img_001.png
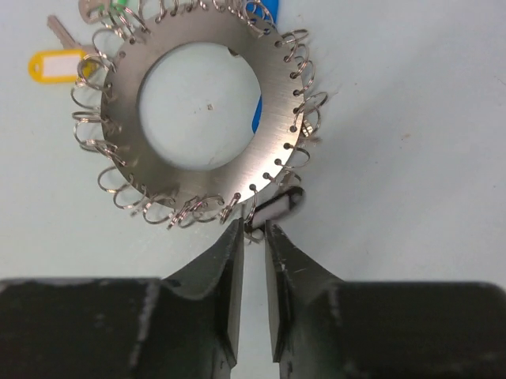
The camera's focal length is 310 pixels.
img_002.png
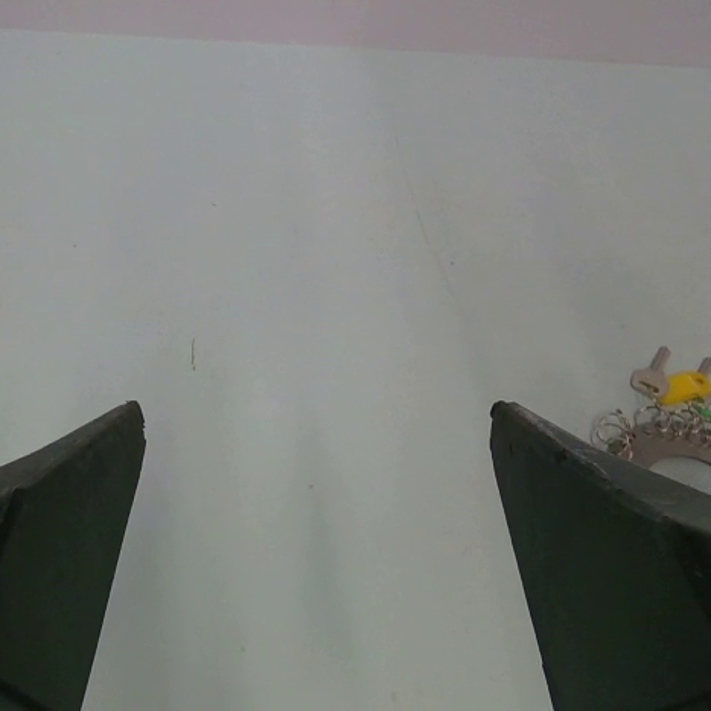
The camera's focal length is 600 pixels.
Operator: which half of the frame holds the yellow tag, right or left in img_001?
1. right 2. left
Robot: 2
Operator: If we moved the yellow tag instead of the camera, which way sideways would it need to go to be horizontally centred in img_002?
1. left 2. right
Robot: 1
